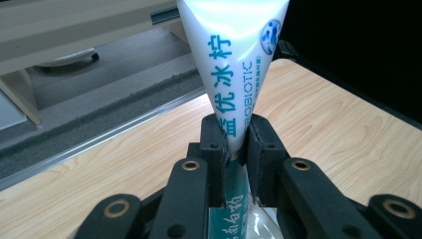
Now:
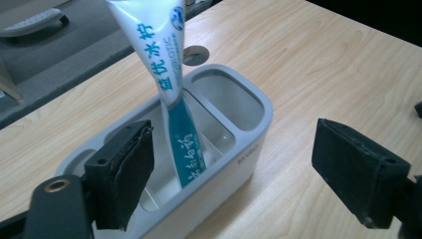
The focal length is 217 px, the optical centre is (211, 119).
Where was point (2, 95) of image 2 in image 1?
[25, 119]
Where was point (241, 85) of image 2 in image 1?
hidden
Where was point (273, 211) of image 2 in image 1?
out of view
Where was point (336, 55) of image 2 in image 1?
[359, 138]
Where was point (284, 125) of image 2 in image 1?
hidden
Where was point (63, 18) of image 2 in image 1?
[94, 55]
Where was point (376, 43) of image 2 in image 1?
[396, 130]
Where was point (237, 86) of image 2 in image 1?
hidden
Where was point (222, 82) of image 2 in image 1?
hidden
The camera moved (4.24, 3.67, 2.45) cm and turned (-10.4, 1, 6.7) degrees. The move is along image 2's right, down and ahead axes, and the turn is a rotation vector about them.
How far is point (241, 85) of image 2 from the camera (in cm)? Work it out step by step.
Same point in image 1: hidden, so can't triangulate
Depth ~ 16.8 cm
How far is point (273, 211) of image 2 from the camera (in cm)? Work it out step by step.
Same point in image 1: out of view, so can't triangulate
Depth ~ 22.0 cm
